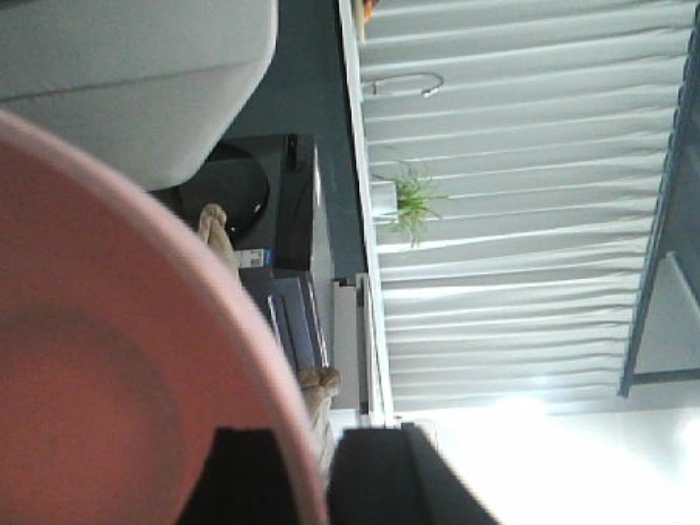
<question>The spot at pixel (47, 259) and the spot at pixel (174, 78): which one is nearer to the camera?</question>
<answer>spot at pixel (47, 259)</answer>
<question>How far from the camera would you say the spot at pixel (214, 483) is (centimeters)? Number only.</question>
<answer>9.1</answer>
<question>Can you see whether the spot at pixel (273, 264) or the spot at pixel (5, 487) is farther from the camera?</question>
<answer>spot at pixel (273, 264)</answer>
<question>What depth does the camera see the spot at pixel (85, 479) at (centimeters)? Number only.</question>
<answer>15.0</answer>
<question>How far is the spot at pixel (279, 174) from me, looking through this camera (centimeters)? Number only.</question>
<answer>207.1</answer>
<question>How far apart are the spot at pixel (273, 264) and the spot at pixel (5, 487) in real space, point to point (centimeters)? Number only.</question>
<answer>165.1</answer>
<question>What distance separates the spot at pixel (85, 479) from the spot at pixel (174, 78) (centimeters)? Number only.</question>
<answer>94.4</answer>
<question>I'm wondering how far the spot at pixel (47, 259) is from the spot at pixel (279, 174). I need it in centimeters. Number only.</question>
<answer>195.7</answer>
